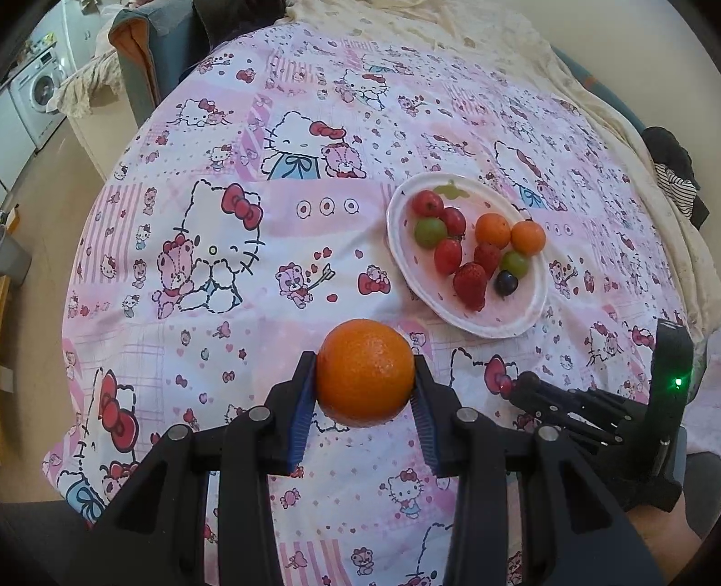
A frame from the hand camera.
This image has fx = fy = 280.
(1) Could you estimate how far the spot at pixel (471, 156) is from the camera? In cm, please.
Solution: 34.0 centimetres.
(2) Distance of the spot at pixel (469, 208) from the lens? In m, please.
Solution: 0.308 metres.
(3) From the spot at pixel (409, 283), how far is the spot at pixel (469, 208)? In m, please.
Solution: 0.155 metres.
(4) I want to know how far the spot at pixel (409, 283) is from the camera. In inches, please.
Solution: 8.8 inches.
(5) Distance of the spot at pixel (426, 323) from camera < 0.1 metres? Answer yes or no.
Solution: No.
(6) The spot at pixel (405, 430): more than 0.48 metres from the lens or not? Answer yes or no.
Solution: No.
